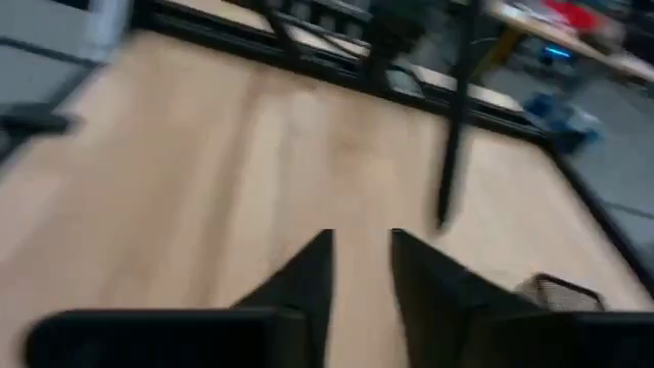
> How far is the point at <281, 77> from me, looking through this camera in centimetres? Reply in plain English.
It's 49 centimetres away.
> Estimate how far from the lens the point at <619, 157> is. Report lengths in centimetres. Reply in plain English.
Depth: 302 centimetres.
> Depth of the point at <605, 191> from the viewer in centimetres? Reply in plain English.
Looks like 249 centimetres.
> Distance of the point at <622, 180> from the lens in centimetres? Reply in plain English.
Depth: 273 centimetres.
